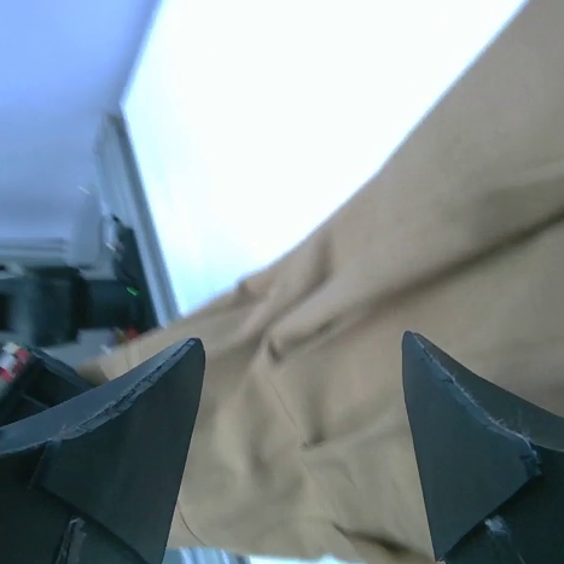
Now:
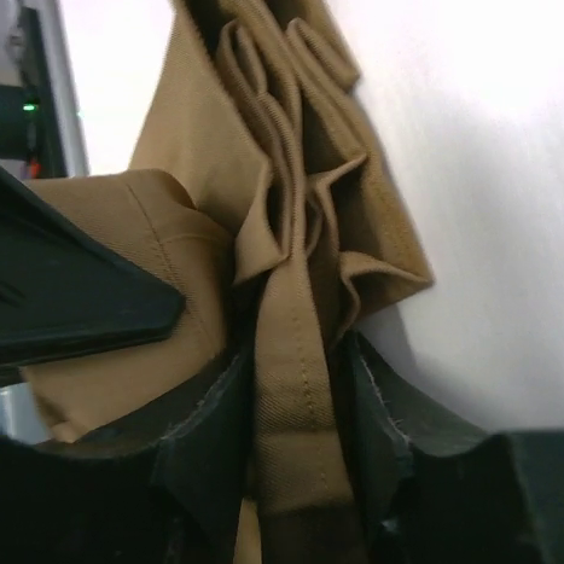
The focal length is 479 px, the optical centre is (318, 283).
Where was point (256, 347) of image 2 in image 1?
moved
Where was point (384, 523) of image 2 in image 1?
on the gripper
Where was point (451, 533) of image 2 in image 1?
on the gripper
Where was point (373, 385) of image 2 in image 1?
on the gripper
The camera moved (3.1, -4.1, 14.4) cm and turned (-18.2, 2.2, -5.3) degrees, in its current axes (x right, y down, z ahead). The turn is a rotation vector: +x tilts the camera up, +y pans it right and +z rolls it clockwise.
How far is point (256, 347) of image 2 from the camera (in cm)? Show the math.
Same point in image 1: it moved, so can't triangulate
Estimated depth ≈ 12.0 cm
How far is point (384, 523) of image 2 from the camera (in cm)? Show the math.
Same point in image 1: it moves with the camera, so can't triangulate
Estimated depth ≈ 7.6 cm
